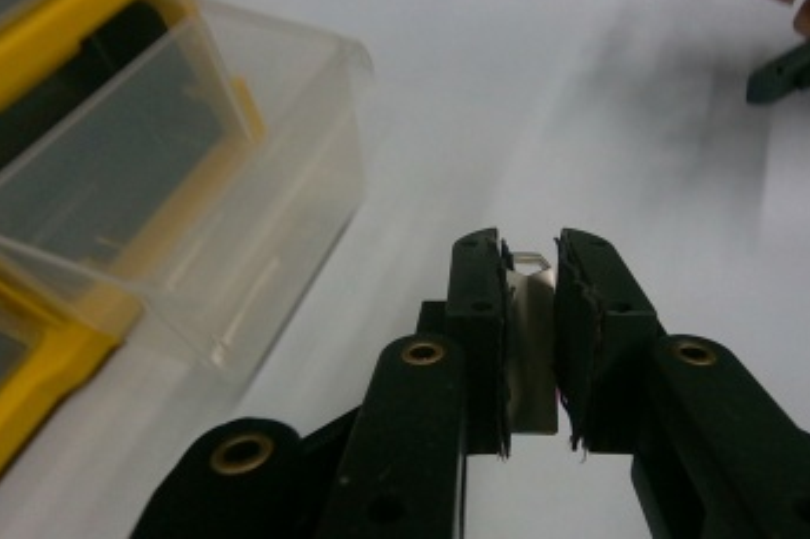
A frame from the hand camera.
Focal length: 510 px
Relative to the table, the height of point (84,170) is 8.1 centimetres.
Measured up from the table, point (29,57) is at 11.3 centimetres.
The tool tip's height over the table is 12.0 centimetres.
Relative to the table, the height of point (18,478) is 0.0 centimetres.
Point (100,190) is 7.0 centimetres above the table.
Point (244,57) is 8.2 centimetres above the table.
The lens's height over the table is 21.8 centimetres.
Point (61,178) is 8.5 centimetres above the table.
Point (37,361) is 2.6 centimetres above the table.
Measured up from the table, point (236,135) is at 4.0 centimetres.
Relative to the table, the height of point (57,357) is 2.4 centimetres.
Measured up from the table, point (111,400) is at 0.0 centimetres.
